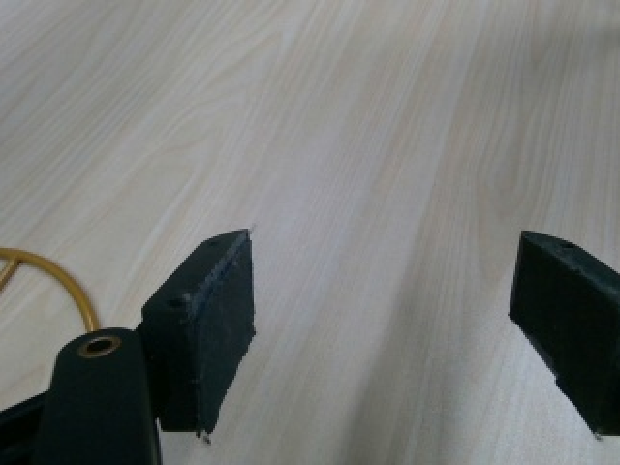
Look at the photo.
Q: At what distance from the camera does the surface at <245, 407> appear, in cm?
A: 16.6
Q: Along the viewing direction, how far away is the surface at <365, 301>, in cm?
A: 18.3
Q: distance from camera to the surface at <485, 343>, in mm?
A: 167
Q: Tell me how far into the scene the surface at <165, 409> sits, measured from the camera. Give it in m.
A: 0.075
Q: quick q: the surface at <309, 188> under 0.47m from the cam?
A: Yes
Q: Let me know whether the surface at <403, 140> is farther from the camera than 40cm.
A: No
